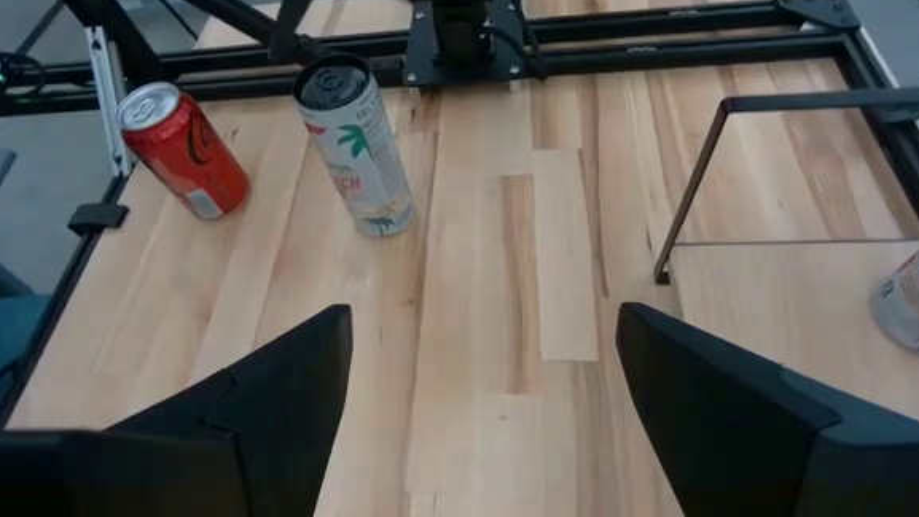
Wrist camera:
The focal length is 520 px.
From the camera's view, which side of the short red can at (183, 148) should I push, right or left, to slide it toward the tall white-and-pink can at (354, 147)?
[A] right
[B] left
B
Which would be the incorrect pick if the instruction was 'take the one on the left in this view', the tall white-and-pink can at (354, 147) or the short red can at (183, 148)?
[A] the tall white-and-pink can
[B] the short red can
A
